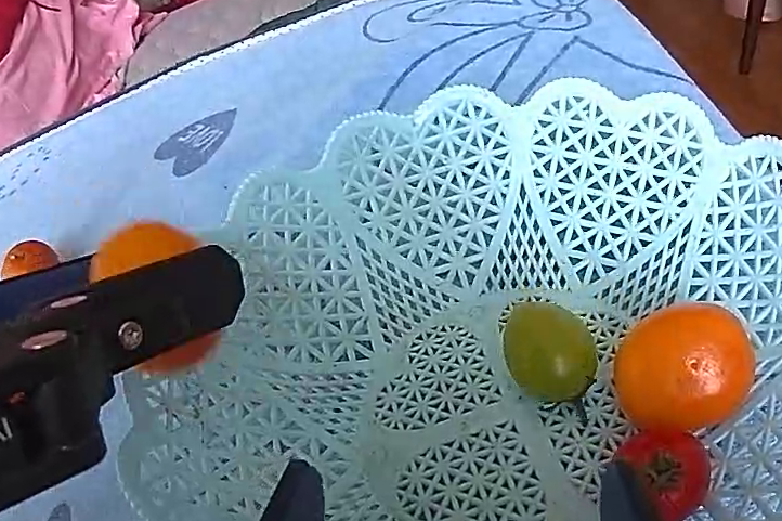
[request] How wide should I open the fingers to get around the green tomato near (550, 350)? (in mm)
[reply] 28 millimetres
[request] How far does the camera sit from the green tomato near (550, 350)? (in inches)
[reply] 7.6 inches
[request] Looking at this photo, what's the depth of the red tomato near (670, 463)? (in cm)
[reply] 15.9 centimetres
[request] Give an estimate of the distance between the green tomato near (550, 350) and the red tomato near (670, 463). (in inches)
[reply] 2.0 inches
